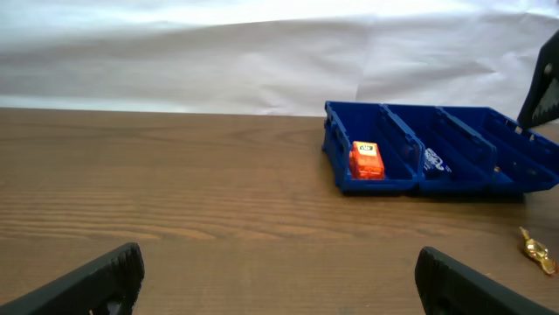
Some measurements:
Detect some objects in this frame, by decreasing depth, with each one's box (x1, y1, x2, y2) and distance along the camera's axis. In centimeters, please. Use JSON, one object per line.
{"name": "blue plastic bin", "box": [322, 102, 424, 192], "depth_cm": 49.8}
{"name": "blue plastic bin", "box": [444, 107, 559, 193], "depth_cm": 41.8}
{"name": "blue snack package", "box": [424, 148, 452, 179], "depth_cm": 41.2}
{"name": "blue plastic bin", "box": [387, 105, 496, 192], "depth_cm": 40.1}
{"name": "orange snack package", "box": [349, 141, 384, 179], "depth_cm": 39.2}
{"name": "gold wrapped candy", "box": [520, 227, 559, 275], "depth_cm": 31.5}

